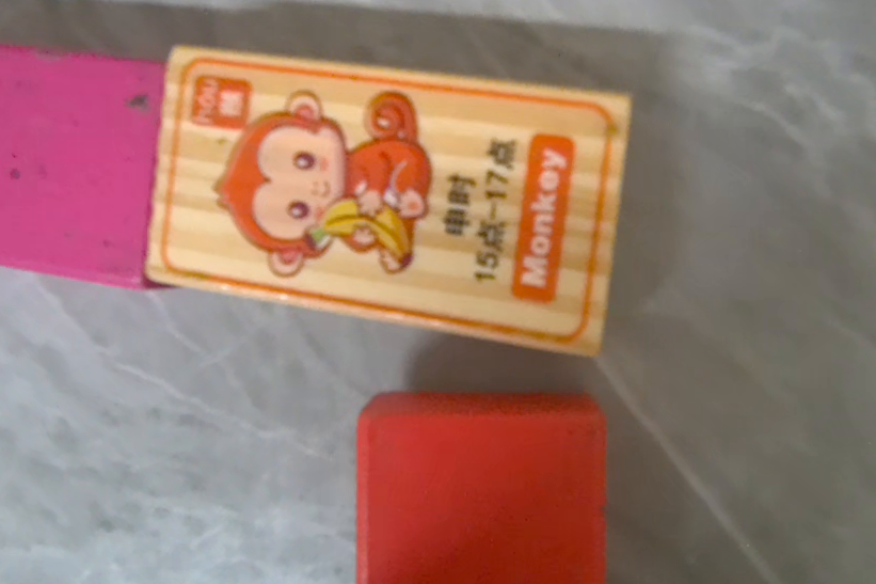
the red block located at (479, 553) camera depth = 3.3 in
lens-to-monkey-printed wooden block located at (408, 196) distance = 3.5 in
est. length of the monkey-printed wooden block located at (408, 196) = 2.3 in
